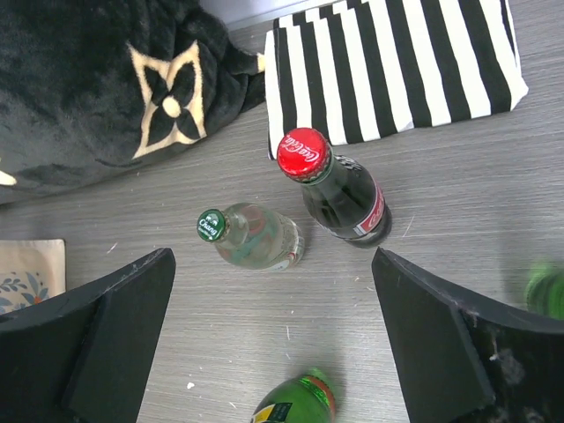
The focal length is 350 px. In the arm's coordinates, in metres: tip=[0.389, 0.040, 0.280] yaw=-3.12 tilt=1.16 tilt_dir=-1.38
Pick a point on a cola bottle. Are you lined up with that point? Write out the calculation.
Cola bottle: pixel (344, 197)
Where the gripper would land, going straight down: (361, 286)
Error right in the image ≈ 0.019 m (measured parallel to the ground, though from here the point appears left of the landing spot)
Error up in the image ≈ 0.047 m
Image right, in the arm's axes = (cos(yaw), sin(yaw)) = (cos(-3.12), sin(-3.12)) = (-1.000, -0.022)
Image up, in the arm's axes = (-sin(yaw), cos(yaw)) = (0.022, -1.000)
Move = error right · image right + error up · image up = 0.019 · (-1.000, -0.022) + 0.047 · (0.022, -1.000) = (-0.018, -0.047) m
Target = tip + move = (0.389, 0.040) + (-0.018, -0.047) = (0.371, -0.007) m
Distance to move = √((-0.018)² + (-0.047)²) = 0.050 m
Lined up (within 0.02 m)? 0.050 ≥ 0.02, so no
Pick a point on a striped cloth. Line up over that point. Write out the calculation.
Striped cloth: pixel (361, 70)
Where the gripper would land, going straight down: (361, 286)
Error right in the image ≈ 0.020 m
Error up in the image ≈ 0.257 m
Image right, in the arm's axes = (cos(yaw), sin(yaw)) = (cos(-3.12), sin(-3.12)) = (-1.000, -0.022)
Image up, in the arm's axes = (-sin(yaw), cos(yaw)) = (0.022, -1.000)
Move = error right · image right + error up · image up = 0.020 · (-1.000, -0.022) + 0.257 · (0.022, -1.000) = (-0.014, -0.257) m
Target = tip + move = (0.389, 0.040) + (-0.014, -0.257) = (0.375, -0.217) m
Distance to move = √((-0.014)² + (-0.257)²) = 0.257 m
Lined up before moving (within 0.02 m)? 0.257 ≥ 0.02, so no
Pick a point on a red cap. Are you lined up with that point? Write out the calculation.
Red cap: pixel (304, 150)
Where the gripper would land, going straight down: (361, 286)
Error right in the image ≈ 0.010 m (measured parallel to the ground, though from here the point appears left of the landing spot)
Error up in the image ≈ 0.055 m
Image right, in the arm's axes = (cos(yaw), sin(yaw)) = (cos(-3.12), sin(-3.12)) = (-1.000, -0.022)
Image up, in the arm's axes = (-sin(yaw), cos(yaw)) = (0.022, -1.000)
Move = error right · image right + error up · image up = 0.010 · (-1.000, -0.022) + 0.055 · (0.022, -1.000) = (-0.009, -0.055) m
Target = tip + move = (0.389, 0.040) + (-0.009, -0.055) = (0.380, -0.015) m
Distance to move = √((-0.009)² + (-0.055)²) = 0.056 m
Lined up (within 0.02 m)? 0.056 ≥ 0.02, so no
